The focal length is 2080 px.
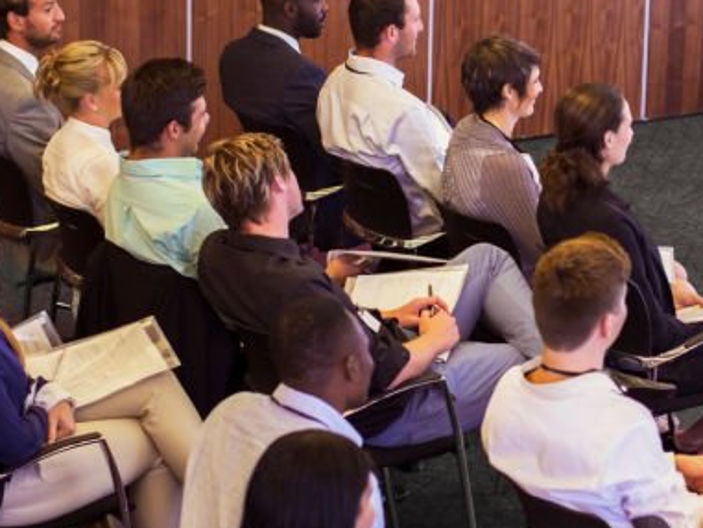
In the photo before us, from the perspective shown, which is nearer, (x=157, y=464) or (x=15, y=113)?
(x=157, y=464)

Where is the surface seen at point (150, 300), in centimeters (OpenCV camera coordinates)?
(-47, 8, 497)

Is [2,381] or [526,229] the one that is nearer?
[2,381]

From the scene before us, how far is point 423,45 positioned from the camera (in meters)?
8.43

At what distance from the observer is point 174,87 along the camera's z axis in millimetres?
5010

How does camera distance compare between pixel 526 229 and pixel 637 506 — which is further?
pixel 526 229

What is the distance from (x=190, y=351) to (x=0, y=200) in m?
1.38

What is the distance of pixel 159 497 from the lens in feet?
15.4

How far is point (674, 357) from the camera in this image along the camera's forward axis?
4877 mm

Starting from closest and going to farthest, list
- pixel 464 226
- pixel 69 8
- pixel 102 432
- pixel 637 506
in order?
pixel 637 506, pixel 102 432, pixel 464 226, pixel 69 8

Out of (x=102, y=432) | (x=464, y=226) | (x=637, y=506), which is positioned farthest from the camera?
(x=464, y=226)

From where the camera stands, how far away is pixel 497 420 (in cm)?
388

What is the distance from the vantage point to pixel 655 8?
29.5 ft

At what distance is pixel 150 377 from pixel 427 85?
4095 millimetres

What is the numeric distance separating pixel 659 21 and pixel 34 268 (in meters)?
3.60

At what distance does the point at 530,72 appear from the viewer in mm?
5368

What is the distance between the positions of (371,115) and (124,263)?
1167 millimetres

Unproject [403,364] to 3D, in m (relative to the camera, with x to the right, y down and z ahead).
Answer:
(0.11, 0.22, 4.59)

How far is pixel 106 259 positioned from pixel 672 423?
4.63ft

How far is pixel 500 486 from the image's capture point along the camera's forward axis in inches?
219

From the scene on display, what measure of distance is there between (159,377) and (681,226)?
3.39 metres

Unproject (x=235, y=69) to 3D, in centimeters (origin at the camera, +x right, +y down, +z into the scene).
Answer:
(-35, -59, 636)

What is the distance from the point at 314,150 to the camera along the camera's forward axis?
6290 mm
